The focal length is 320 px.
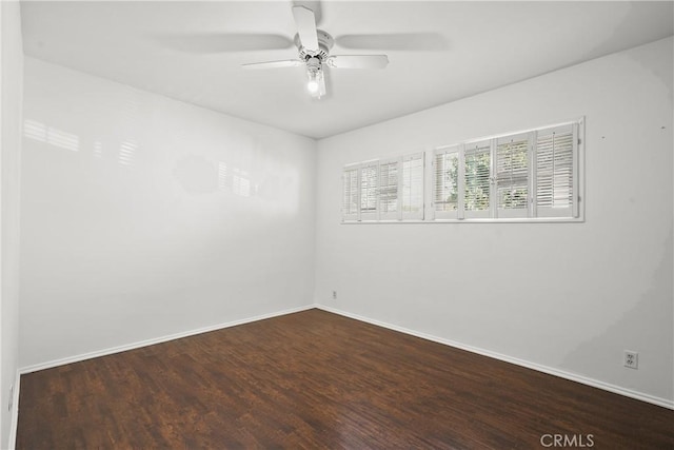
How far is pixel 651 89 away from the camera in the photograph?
2.53m

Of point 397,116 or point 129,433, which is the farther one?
point 397,116

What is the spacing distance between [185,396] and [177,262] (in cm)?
172

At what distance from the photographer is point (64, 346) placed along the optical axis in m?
3.03

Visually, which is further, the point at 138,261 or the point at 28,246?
the point at 138,261

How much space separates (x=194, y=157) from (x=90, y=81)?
1181mm

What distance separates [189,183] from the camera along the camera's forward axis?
3.90 metres

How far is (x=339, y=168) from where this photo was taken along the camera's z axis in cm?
504

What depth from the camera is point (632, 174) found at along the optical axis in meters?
2.60

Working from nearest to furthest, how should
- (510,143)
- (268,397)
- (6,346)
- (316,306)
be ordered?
(6,346) < (268,397) < (510,143) < (316,306)

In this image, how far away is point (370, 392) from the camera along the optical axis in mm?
2570

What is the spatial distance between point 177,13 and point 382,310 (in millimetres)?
3788

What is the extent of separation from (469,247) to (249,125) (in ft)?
10.7

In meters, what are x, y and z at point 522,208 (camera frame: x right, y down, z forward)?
(1.82, -0.17, 3.17)

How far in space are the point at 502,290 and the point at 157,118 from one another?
13.6ft

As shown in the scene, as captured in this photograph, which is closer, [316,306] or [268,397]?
[268,397]

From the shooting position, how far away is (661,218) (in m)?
2.46

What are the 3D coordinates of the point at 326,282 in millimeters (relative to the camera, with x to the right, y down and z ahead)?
(-159, 921, 5152)

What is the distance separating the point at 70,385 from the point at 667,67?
5.31 meters

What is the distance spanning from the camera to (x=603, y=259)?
2707 millimetres

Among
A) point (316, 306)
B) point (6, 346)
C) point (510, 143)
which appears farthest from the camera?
point (316, 306)

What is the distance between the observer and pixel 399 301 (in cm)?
418

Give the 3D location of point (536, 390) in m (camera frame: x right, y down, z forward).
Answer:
(1.61, 1.33, 2.61)
